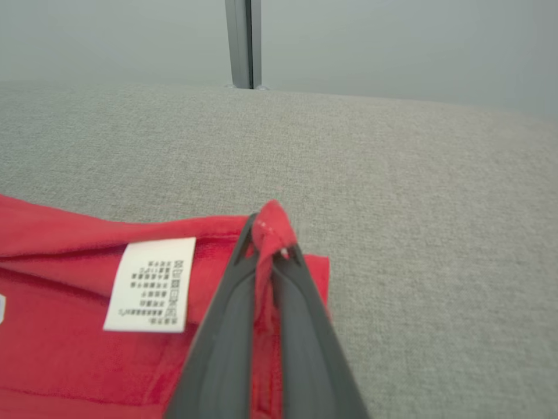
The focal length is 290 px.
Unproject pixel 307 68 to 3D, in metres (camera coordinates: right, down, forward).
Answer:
(0.057, -0.282, 0.562)

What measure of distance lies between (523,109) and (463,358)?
0.637m

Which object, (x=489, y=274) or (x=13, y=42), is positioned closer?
(x=489, y=274)

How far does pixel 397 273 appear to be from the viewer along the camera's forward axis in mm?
150

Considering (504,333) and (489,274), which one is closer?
(504,333)

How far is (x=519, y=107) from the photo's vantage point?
1.798 feet

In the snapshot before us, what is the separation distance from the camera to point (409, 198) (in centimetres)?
18.9

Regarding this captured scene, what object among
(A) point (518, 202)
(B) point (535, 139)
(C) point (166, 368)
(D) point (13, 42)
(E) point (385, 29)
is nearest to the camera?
(C) point (166, 368)

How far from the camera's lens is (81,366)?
0.107 m

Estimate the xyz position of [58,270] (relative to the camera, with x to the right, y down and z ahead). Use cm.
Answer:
(-9.5, 2.7, 11.8)

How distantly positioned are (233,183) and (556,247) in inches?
7.96

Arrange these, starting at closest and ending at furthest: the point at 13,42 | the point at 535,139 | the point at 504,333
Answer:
1. the point at 504,333
2. the point at 535,139
3. the point at 13,42

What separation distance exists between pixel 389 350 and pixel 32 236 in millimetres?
167

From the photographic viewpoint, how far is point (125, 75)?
2.024 feet

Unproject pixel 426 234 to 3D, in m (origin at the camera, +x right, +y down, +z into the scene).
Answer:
(0.086, 0.015, 0.169)

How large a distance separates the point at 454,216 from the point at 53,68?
846 millimetres

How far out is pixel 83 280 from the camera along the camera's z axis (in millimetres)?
116

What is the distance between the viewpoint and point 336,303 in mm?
137

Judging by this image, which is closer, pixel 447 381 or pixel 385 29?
pixel 447 381

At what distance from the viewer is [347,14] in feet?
1.601

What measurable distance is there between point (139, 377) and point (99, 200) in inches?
4.55

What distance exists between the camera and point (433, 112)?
0.977ft

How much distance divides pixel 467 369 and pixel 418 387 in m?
0.024
